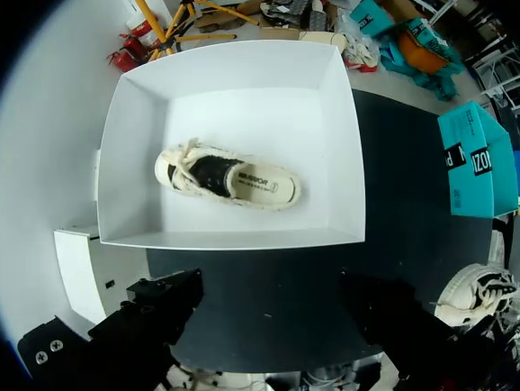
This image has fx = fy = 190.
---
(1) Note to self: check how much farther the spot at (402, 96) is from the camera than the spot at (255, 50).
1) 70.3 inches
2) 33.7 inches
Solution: 2
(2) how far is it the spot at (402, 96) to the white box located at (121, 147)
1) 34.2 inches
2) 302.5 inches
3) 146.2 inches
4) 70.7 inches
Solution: 4
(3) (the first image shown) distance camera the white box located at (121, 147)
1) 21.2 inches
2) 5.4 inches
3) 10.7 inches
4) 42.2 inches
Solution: 3
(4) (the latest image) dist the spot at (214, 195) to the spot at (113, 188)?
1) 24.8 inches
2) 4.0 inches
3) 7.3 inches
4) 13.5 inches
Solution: 3
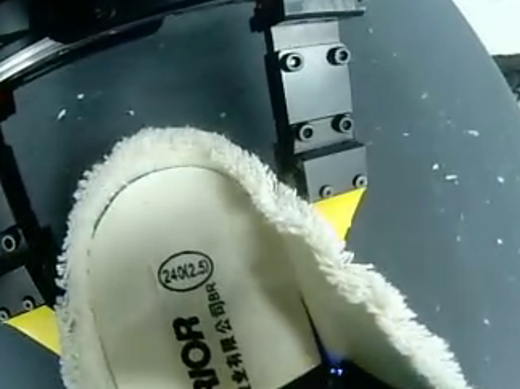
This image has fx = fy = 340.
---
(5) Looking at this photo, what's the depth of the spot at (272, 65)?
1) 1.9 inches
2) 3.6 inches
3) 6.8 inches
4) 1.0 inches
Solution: 2
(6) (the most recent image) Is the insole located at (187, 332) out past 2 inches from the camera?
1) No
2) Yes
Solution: 2
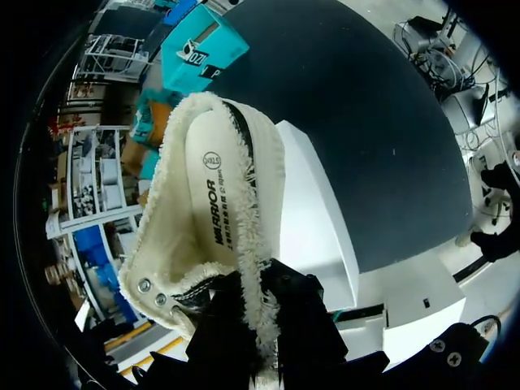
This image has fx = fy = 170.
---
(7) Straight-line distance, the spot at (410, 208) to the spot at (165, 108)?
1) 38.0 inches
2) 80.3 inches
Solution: 2
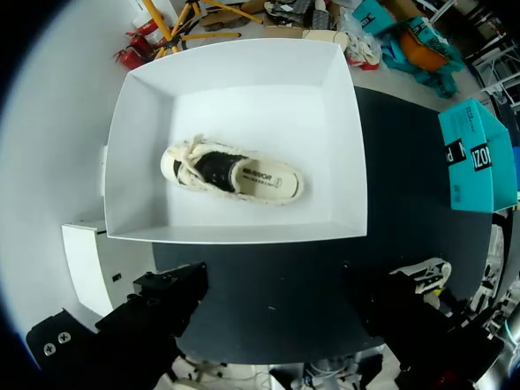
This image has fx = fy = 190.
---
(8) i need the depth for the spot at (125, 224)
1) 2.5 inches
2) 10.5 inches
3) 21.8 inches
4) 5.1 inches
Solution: 2
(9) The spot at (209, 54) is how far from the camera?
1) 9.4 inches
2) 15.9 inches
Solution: 1
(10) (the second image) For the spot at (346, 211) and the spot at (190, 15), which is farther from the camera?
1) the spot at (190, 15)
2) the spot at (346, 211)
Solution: 1
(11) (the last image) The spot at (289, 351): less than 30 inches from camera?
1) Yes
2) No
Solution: 1
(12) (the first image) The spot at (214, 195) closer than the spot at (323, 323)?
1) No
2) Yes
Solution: 2
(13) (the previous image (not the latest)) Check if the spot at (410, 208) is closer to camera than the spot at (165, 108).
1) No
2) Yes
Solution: 2
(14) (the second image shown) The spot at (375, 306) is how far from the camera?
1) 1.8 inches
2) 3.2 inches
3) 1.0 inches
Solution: 2
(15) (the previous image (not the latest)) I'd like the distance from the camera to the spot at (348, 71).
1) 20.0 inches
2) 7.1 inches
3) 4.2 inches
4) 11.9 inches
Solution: 4
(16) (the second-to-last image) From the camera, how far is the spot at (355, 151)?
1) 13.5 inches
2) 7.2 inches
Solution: 1
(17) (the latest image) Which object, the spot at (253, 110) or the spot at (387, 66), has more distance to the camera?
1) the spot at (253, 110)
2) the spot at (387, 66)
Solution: 2
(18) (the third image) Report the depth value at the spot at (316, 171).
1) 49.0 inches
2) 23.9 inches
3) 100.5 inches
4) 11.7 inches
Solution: 4
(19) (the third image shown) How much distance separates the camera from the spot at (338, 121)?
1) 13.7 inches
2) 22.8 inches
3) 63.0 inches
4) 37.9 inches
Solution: 1
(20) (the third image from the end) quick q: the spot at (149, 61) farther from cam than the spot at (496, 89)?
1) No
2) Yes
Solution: 1
